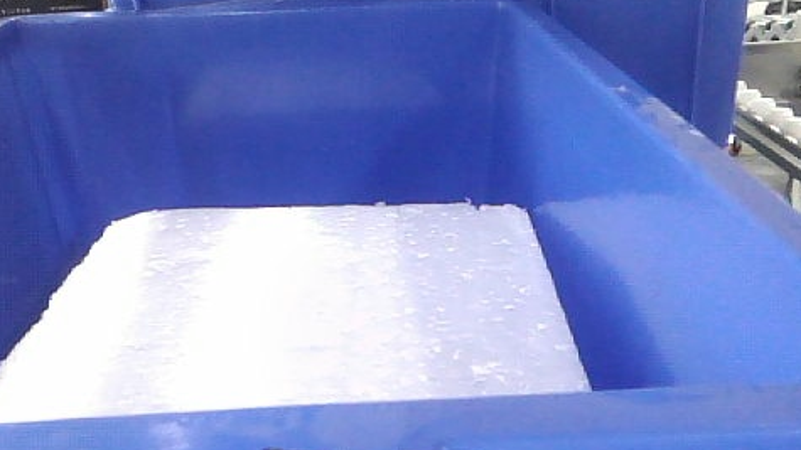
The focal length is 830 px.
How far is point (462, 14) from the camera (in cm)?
57.0
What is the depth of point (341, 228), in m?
0.468
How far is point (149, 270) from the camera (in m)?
0.436
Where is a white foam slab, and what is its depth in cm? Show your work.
Pixel: (299, 299)
Endpoints: (39, 319), (556, 291)
Apparent size = √((556 - 39)² + (319 - 291)²) = 518 px
Physical size ≈ 24.7 cm
Depth = focal length · physical size / apparent size = 830 · 24.7 / 518 = 39.6 cm
